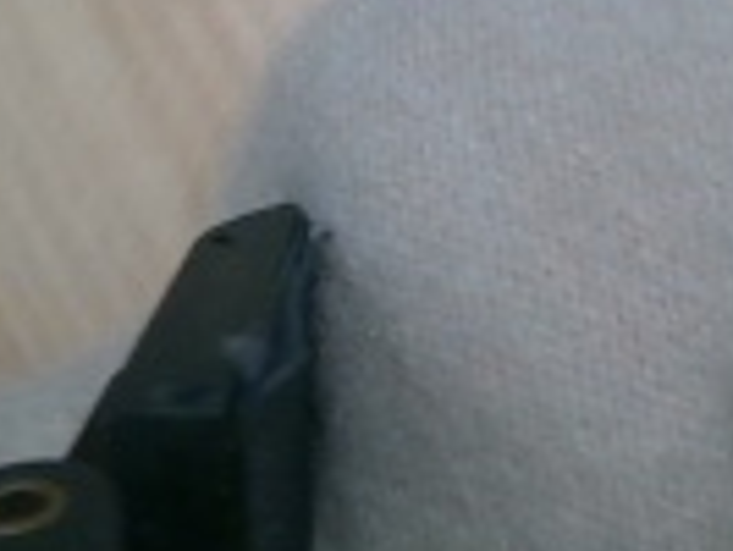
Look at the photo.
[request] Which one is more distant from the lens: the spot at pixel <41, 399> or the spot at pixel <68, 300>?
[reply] spot at pixel <68, 300>
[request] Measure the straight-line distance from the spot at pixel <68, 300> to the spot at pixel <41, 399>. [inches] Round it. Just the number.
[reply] 1
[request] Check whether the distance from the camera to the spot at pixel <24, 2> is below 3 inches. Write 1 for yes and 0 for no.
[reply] 0
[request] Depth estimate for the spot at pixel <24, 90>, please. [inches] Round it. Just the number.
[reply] 6
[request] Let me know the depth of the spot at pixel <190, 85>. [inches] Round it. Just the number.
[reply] 6
